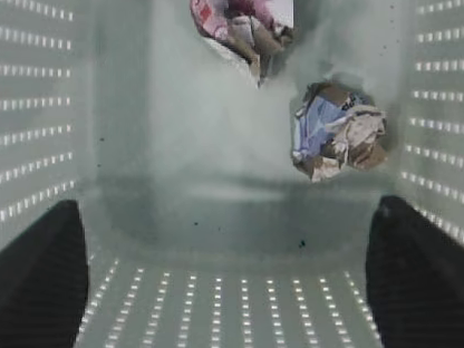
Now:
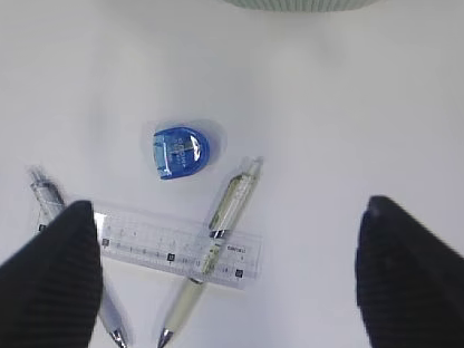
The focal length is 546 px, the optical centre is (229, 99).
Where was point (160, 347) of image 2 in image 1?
out of view
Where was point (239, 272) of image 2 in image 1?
out of view
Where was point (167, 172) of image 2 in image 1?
out of view
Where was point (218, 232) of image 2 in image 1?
out of view
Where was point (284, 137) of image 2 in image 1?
out of view
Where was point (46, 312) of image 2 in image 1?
on the gripper
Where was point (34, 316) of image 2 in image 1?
on the gripper
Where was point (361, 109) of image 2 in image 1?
out of view
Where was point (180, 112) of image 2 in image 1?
out of view
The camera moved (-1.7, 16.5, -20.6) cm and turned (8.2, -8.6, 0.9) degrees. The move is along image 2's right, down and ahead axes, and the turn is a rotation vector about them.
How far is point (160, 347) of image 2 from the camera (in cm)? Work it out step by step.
Match in image 1: out of view, so can't triangulate
Depth ≈ 39.3 cm
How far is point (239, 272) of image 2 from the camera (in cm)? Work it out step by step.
Match in image 1: out of view, so can't triangulate
Depth ≈ 39.0 cm
